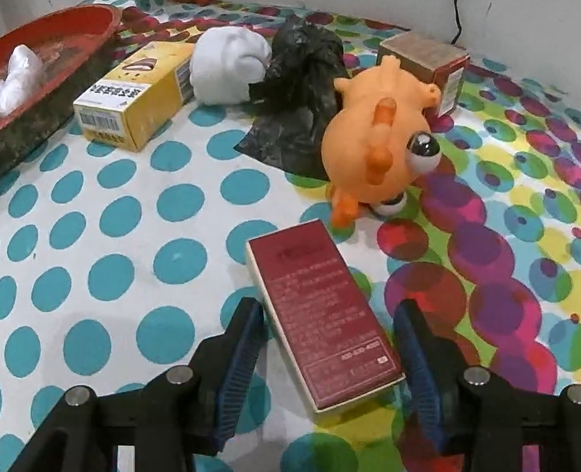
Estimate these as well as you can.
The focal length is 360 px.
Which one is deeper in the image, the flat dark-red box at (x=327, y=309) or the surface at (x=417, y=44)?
The surface at (x=417, y=44)
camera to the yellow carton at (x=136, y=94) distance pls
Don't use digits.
Eighteen centimetres
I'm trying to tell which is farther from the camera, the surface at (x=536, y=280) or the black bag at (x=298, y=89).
The black bag at (x=298, y=89)
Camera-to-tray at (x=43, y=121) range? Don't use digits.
Twenty centimetres
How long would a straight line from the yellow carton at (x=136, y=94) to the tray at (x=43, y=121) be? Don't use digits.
Nine centimetres
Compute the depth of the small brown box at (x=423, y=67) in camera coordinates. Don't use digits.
Seventeen centimetres
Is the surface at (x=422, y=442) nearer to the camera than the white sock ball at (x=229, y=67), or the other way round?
The surface at (x=422, y=442)
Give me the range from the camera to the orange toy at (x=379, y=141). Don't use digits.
Twelve centimetres
